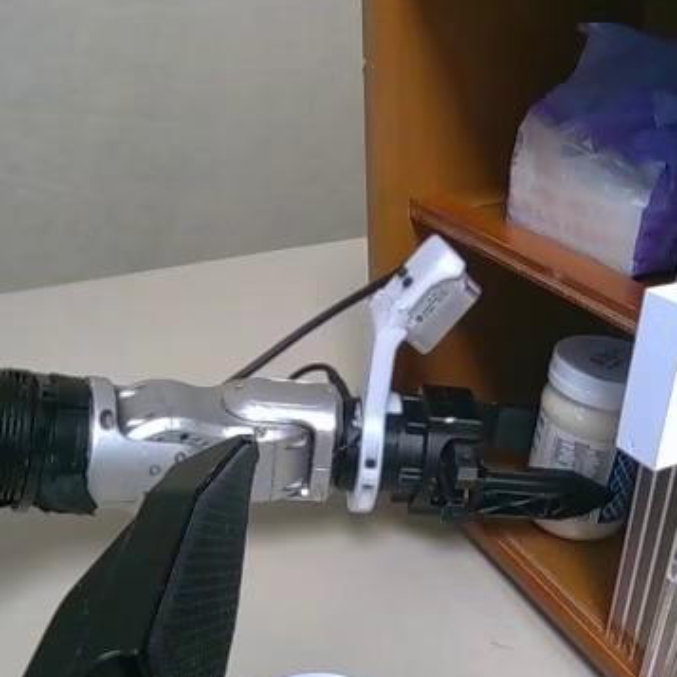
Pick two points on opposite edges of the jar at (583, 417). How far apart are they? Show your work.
Real size ≈ 9.1 cm
Opposite edges: (583, 336), (583, 539)
Apparent size = 539 - 336 = 203 px
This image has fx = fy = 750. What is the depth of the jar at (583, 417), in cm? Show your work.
Depth = focal length × real size / apparent size = 750 × 9.1 / 203 = 33.6 cm
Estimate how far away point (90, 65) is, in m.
0.82
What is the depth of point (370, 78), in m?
0.32
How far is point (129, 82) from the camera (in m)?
0.84
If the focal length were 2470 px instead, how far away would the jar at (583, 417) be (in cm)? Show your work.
Depth = focal length × real size / apparent size = 2470 × 9.1 / 203 = 110.7 cm
